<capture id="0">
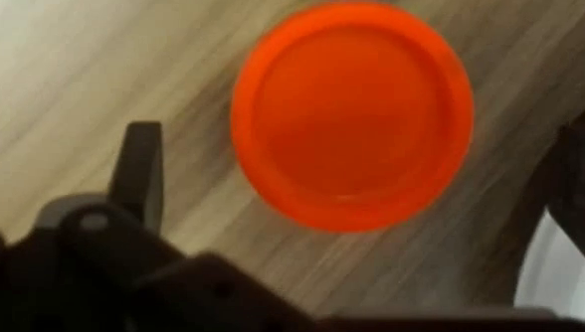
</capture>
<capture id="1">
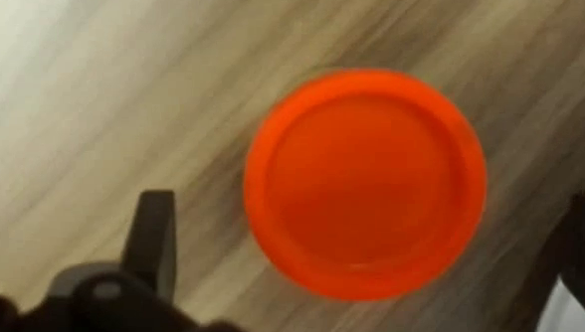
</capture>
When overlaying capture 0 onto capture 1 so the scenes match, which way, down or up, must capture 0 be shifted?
Down.
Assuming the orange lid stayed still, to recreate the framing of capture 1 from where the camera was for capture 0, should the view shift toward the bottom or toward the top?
Toward the top.
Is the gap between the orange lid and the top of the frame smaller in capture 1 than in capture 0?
No.
